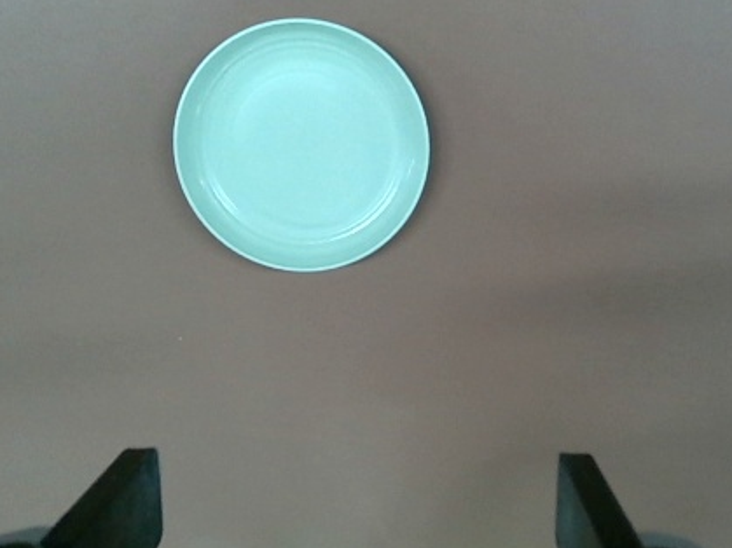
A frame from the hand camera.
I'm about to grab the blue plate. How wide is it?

199 mm

